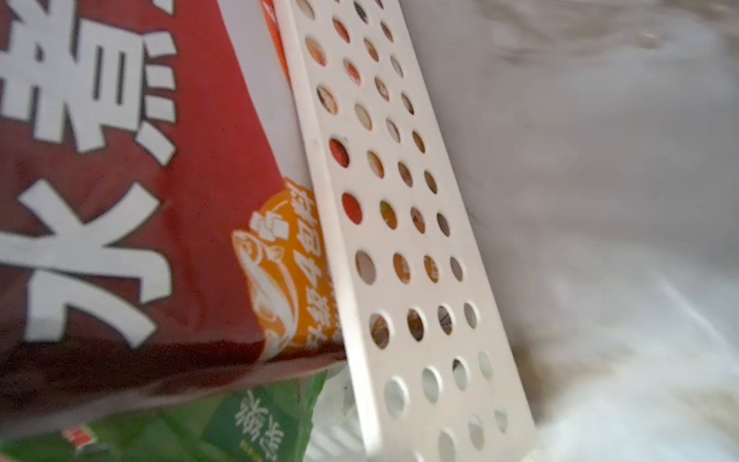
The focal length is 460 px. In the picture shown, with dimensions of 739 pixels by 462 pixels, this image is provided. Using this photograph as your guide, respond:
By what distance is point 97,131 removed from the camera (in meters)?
0.082

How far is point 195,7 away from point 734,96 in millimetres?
141

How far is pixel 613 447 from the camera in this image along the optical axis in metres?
0.139

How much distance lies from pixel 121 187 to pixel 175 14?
4.5 cm

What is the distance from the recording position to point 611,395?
139 millimetres

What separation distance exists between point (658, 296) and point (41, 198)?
150mm

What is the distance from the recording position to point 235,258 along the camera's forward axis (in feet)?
0.291

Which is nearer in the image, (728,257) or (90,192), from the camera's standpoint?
(90,192)

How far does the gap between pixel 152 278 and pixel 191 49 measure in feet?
0.170

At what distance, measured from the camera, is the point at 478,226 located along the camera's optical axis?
173 mm

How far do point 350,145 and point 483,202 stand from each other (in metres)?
0.067

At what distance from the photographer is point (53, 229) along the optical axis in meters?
0.069

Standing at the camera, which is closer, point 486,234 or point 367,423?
point 367,423

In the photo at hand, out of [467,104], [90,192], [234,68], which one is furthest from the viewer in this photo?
[467,104]

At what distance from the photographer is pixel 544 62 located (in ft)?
0.513

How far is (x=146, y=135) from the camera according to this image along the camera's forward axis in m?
0.088

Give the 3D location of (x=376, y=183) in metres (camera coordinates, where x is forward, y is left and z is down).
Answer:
(0.131, -0.003, -0.013)

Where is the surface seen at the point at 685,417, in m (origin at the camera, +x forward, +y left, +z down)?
(0.126, -0.092, 0.050)

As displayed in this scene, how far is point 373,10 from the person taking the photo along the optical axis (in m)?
0.173

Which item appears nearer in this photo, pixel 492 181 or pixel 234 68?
pixel 234 68

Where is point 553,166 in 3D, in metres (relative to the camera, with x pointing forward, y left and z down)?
(0.153, -0.064, -0.021)

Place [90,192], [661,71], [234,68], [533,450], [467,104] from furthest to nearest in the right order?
[467,104], [533,450], [661,71], [234,68], [90,192]
